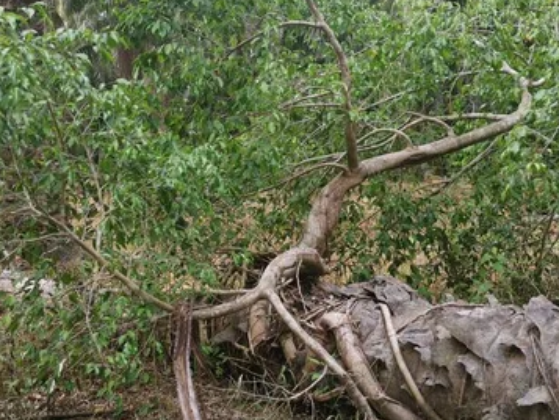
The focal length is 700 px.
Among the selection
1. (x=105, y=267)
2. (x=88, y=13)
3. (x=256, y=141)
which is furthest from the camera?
(x=88, y=13)

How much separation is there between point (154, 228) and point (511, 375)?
81.5 inches

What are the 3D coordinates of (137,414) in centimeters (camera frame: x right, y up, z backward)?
(-87, -124, -431)

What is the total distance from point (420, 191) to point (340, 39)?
1.43m

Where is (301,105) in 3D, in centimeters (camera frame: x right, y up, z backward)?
(16, 75, -500)

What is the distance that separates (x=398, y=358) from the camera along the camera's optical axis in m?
3.73

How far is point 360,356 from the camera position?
12.8 feet

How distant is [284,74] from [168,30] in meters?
0.87

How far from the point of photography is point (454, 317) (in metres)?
3.79

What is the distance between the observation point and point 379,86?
18.1 ft

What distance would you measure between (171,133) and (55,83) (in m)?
0.90

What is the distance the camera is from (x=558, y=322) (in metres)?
3.51

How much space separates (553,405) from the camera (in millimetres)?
3221

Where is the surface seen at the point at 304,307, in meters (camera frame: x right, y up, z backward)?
(0.16, -0.62, -4.42)

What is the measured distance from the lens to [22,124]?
11.1 ft

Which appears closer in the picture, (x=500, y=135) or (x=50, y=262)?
(x=50, y=262)

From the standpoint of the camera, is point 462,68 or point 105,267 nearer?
point 105,267

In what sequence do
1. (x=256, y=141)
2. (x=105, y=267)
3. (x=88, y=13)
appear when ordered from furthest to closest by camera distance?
1. (x=88, y=13)
2. (x=256, y=141)
3. (x=105, y=267)

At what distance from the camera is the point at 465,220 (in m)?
5.36

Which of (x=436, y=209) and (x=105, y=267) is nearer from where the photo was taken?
(x=105, y=267)

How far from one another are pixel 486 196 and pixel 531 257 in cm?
75

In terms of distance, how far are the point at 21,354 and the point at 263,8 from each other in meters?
2.81

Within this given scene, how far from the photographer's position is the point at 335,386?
4.05 metres
